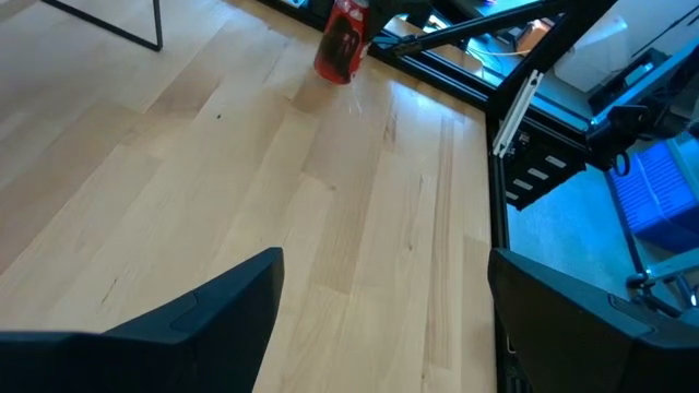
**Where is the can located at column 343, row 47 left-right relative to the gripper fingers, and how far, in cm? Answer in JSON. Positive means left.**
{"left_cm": 2.5}

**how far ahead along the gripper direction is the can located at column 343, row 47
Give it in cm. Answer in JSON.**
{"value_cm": 43.5}

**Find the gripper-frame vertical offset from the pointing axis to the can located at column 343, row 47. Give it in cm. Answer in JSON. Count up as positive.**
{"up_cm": 8.8}

